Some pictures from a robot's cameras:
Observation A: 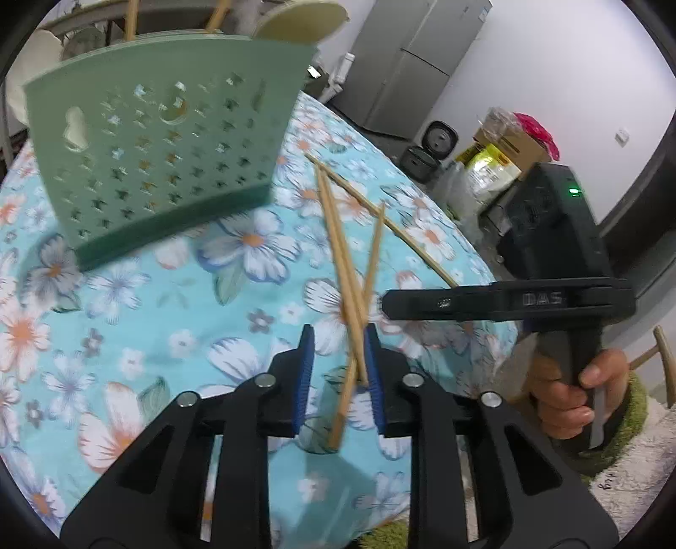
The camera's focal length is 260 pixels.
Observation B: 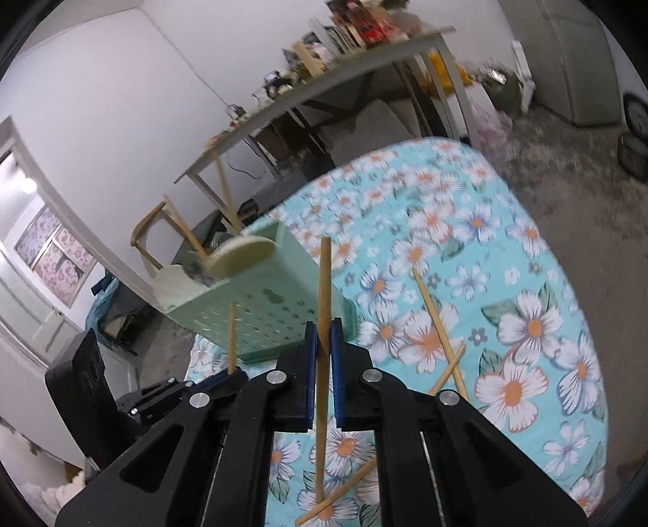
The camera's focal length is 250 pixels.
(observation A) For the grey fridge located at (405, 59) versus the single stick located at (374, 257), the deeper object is the grey fridge.
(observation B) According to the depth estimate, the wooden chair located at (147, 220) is 1193 mm from the camera.
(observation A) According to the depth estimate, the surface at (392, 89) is 1525 mm from the camera.
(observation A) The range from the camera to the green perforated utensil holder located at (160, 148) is 113 mm.
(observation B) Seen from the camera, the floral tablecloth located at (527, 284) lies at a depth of 180 mm.
